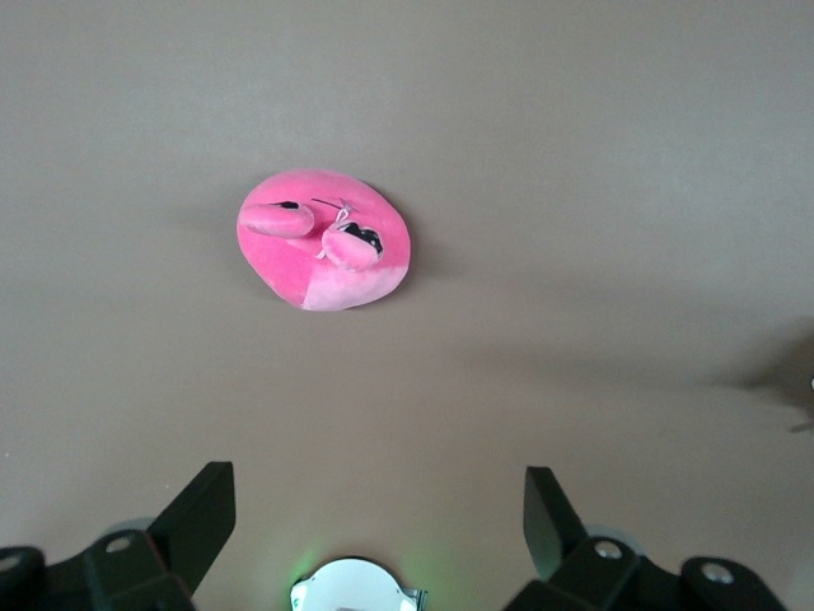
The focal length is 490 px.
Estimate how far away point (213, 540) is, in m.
0.137
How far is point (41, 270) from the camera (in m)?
0.634
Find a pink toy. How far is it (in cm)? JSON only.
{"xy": [321, 236], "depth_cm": 45.8}
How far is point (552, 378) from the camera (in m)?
0.625
